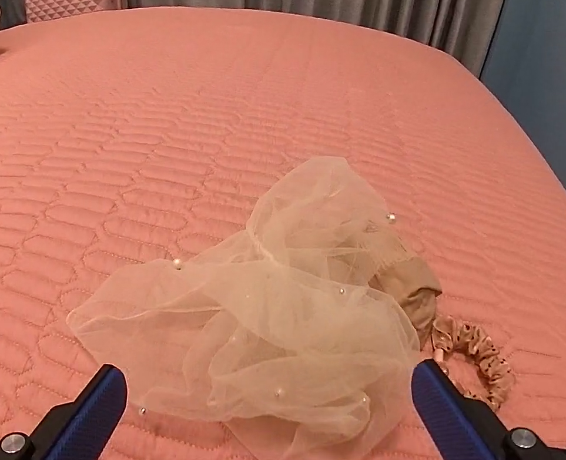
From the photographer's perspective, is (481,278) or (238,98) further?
(238,98)

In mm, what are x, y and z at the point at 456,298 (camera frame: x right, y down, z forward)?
(133, 50, 250)

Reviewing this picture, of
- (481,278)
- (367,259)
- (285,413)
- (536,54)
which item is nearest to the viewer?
(285,413)

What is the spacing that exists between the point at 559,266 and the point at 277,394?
0.331 meters

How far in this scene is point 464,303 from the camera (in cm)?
24.7

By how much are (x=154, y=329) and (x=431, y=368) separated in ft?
0.509

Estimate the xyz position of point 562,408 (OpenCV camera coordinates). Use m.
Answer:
(0.213, 0.126, 0.184)

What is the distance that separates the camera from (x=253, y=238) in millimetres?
176

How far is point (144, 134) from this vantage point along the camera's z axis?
14.25 inches

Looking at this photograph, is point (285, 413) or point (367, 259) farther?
point (367, 259)

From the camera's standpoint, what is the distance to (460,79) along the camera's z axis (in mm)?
723

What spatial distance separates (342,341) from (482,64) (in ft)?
5.373

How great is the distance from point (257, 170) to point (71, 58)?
55.1 cm

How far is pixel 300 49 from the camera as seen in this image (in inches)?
25.70

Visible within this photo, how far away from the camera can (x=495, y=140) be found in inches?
19.31

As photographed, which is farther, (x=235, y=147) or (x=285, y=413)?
(x=235, y=147)

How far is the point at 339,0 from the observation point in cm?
123.7

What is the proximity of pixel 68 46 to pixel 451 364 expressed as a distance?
910 millimetres

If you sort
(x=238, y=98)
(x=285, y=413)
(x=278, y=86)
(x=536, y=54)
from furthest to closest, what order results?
(x=536, y=54) → (x=278, y=86) → (x=238, y=98) → (x=285, y=413)

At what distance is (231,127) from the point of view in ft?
1.267

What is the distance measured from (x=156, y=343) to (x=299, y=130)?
0.941 ft

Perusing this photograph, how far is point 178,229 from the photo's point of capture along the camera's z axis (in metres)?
0.268

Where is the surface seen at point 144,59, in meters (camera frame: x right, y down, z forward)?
(-0.239, -0.307, 0.553)
